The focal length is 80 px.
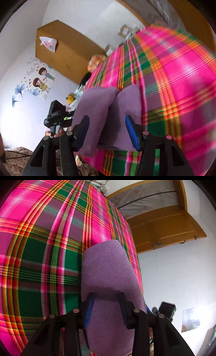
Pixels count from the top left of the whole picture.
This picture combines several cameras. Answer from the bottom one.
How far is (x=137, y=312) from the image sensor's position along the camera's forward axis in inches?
2.91

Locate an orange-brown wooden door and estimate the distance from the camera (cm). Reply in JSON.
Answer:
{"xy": [162, 228], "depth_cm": 106.1}

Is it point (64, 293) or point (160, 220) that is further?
point (160, 220)

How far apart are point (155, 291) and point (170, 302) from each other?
342mm

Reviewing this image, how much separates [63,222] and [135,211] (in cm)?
198.1

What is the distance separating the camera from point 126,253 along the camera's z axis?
0.377 meters

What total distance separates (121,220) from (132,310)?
578 mm

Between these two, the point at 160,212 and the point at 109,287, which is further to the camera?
the point at 160,212

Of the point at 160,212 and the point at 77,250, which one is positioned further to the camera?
the point at 160,212

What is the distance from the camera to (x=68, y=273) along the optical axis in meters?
0.131

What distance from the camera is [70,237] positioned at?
0.143 m

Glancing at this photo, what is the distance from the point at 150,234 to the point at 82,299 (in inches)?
58.38

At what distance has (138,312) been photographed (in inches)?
2.92

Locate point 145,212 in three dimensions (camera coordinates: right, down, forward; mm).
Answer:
(868, -1386, 1412)

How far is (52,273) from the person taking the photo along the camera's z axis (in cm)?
10.7

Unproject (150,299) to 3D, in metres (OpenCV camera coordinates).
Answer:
(0.738, 0.456, 1.225)

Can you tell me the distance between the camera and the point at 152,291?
123.0 cm

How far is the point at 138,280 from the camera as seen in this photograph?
45.2cm
